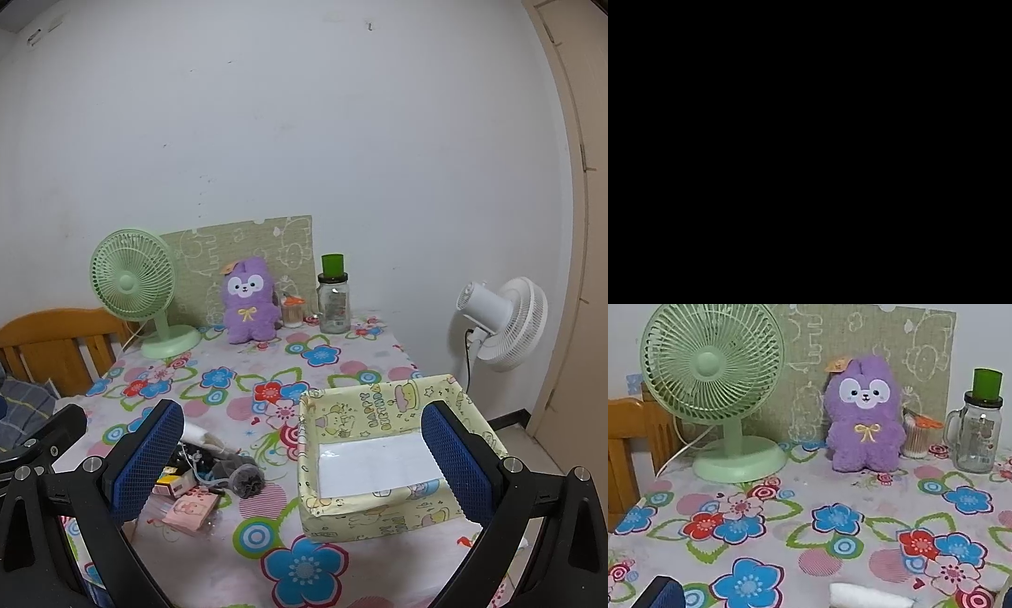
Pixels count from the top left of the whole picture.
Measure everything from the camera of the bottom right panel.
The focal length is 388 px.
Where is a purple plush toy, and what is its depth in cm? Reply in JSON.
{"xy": [868, 420], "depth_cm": 66.4}
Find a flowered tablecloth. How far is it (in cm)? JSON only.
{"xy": [838, 520], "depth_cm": 54.5}
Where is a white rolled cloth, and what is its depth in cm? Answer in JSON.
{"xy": [870, 603], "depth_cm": 29.9}
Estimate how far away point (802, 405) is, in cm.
77.8
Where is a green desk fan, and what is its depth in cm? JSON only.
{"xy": [711, 382], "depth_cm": 51.7}
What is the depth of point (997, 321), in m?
0.707
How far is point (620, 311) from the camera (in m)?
0.661
